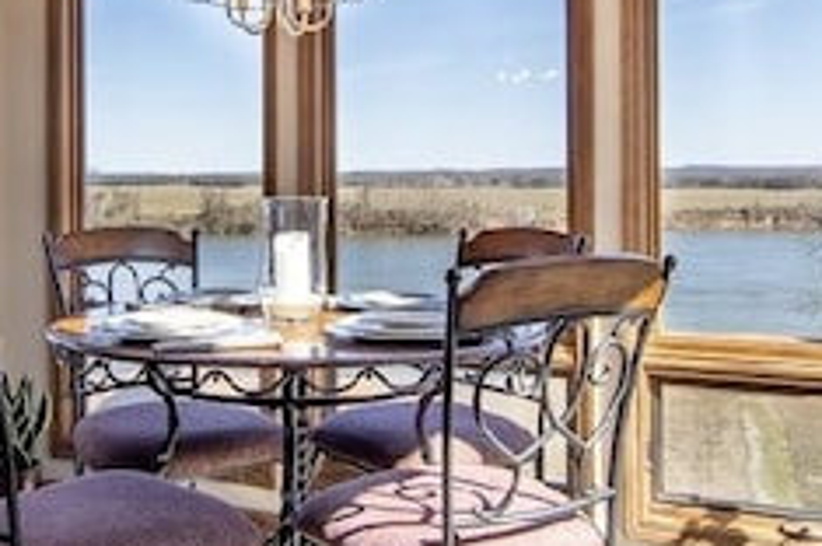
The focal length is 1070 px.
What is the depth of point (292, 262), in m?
2.510
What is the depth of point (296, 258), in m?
2.534
